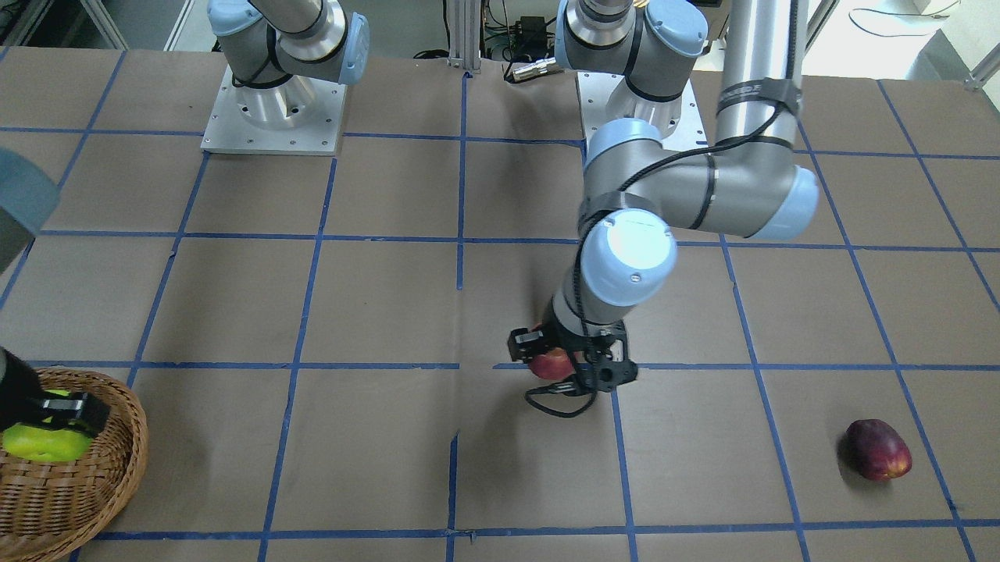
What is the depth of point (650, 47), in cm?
94.4
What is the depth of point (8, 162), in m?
0.43
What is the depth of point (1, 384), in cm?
47.4
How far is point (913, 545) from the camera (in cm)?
75.5
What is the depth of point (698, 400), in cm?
84.4
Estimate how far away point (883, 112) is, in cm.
119.0
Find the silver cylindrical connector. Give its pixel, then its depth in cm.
(540, 67), 117.4 cm
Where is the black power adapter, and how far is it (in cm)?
(530, 33), 221.9 cm
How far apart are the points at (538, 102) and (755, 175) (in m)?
0.71
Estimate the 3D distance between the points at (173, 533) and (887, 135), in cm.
147.3
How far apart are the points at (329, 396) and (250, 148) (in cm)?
52.7
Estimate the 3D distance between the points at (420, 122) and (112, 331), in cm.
65.4
